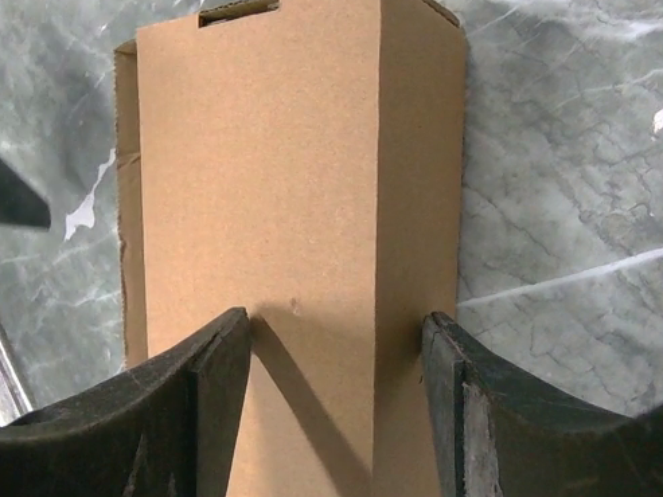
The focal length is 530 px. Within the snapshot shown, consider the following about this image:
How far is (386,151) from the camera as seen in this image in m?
0.127

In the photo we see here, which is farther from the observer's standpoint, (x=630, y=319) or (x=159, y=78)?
(x=159, y=78)

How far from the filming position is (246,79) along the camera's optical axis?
14.3 cm

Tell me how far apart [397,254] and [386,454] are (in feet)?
0.172

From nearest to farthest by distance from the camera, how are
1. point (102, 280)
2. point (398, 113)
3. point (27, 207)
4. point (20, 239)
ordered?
point (398, 113) < point (27, 207) < point (102, 280) < point (20, 239)

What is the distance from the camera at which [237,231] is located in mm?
151

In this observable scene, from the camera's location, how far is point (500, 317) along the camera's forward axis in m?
0.162

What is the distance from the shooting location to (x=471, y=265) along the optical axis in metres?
0.167

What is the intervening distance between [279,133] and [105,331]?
198 millimetres

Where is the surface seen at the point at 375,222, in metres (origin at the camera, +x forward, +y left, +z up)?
(0.126, -0.011, 0.006)

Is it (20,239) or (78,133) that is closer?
(78,133)

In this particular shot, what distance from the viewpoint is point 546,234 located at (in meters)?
0.152

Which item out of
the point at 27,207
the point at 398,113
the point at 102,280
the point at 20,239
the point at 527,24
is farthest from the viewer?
the point at 20,239

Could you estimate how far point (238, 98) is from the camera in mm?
146

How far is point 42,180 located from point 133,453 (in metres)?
0.283

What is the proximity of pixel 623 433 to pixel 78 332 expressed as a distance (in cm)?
31.3

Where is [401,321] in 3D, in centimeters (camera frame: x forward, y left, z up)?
(13.8, -1.8, -1.9)

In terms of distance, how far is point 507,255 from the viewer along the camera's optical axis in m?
0.160

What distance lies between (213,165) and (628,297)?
122 mm

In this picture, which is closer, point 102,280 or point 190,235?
point 190,235

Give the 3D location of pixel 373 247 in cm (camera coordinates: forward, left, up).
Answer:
(12.6, -1.0, 0.0)

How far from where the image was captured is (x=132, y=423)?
2.97 inches

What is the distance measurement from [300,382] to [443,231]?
60 mm
